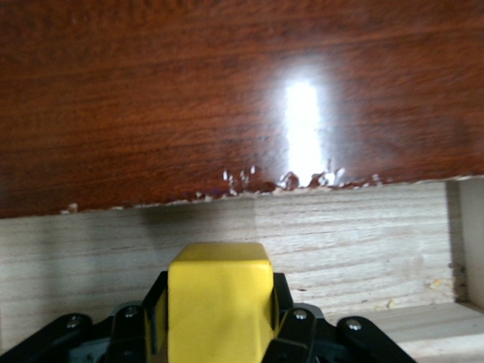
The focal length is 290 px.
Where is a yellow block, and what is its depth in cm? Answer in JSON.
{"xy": [221, 283], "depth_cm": 13.3}
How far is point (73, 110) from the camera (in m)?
0.100
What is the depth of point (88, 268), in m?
0.181
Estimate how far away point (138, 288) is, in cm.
18.2
